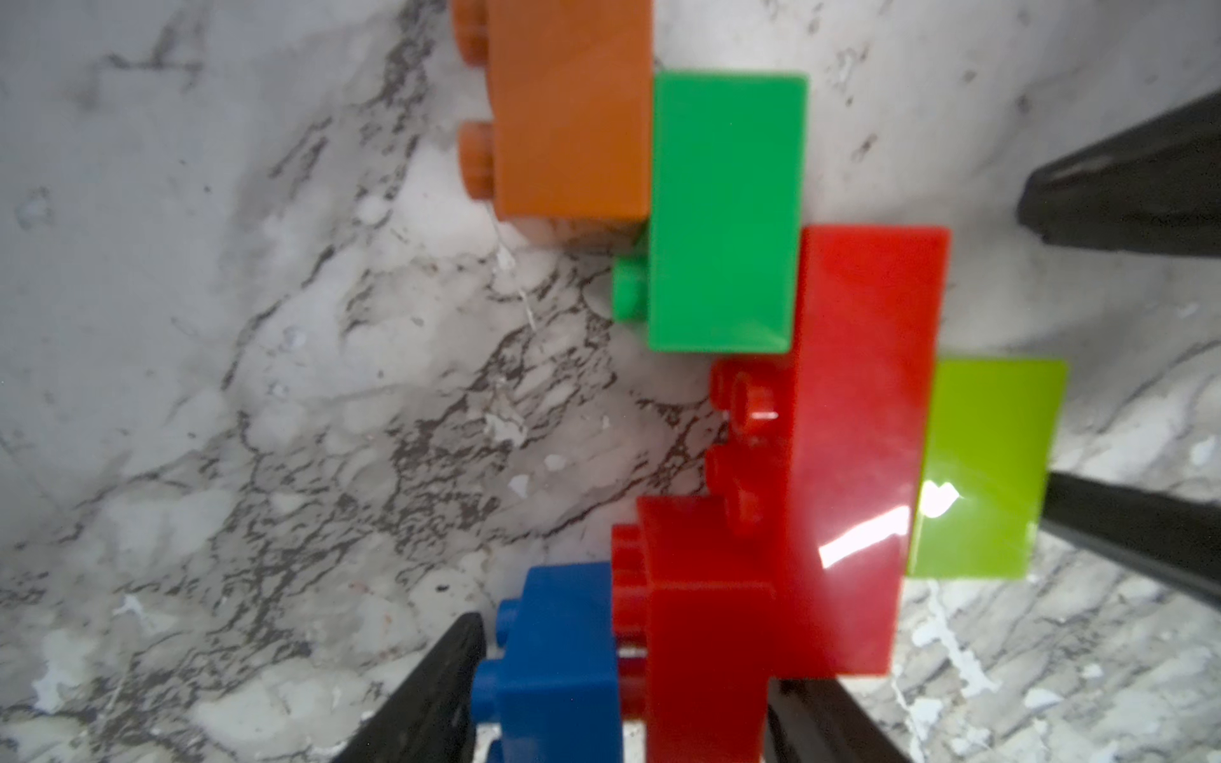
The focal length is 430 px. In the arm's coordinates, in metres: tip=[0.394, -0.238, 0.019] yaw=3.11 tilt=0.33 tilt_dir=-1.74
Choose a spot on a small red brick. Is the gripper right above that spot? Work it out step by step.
Small red brick: at (699, 634)
Going straight down, the gripper lands at: (615, 631)
Offset right in the image: about 0.011 m
Offset up in the image: about 0.020 m
Image right, in the arm's axes = (cos(yaw), sin(yaw)) = (cos(3.11), sin(3.11)) = (-1.000, 0.032)
Image up, in the arm's axes = (-sin(yaw), cos(yaw)) = (-0.032, -1.000)
Move = offset right * image right + offset up * image up = 0.011 * (-1.000, 0.032) + 0.020 * (-0.032, -1.000) = (-0.012, -0.020) m
Target = tip + move = (0.394, -0.238) + (-0.012, -0.020) = (0.382, -0.258) m
Distance to move = sqrt((-0.012)^2 + (-0.020)^2) = 0.023 m
Lined up (within 0.02 m)? 0.023 >= 0.02, so no
